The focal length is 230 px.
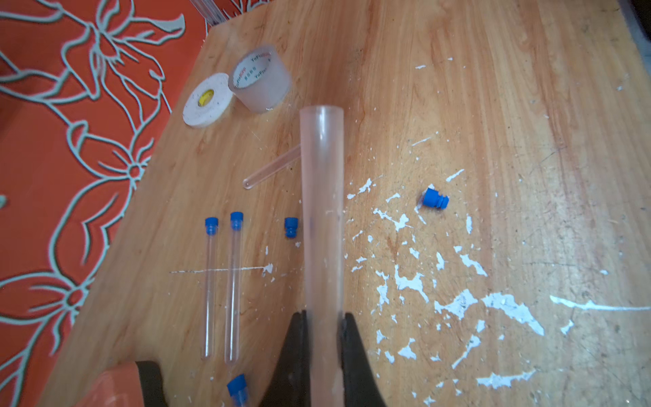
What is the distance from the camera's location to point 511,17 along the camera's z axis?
0.263 metres

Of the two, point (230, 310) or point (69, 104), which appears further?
point (69, 104)

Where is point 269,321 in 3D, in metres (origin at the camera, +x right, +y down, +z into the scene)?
(-0.063, 0.123, 0.241)

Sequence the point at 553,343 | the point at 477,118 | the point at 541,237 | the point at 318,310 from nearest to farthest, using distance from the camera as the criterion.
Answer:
the point at 318,310
the point at 553,343
the point at 541,237
the point at 477,118

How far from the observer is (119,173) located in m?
0.460

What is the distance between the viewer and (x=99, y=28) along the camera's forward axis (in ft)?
1.426

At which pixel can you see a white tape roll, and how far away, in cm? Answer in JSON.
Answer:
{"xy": [208, 100], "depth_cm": 45.4}

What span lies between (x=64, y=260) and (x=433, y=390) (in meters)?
0.575

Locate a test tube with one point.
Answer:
(322, 211)

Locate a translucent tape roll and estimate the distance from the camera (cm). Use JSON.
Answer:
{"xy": [261, 79], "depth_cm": 34.4}

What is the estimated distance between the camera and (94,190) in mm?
424

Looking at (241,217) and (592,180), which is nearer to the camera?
(592,180)

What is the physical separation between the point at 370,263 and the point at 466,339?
0.091 meters

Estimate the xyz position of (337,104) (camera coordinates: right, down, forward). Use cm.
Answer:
(1.2, -12.1, 31.9)

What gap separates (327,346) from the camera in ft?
0.293

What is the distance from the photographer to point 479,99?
24.1cm

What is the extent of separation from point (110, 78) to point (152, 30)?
15.5 cm

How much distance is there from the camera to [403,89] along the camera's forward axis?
0.934 ft

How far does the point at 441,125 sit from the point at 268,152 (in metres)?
0.232

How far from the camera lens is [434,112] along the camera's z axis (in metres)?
0.256
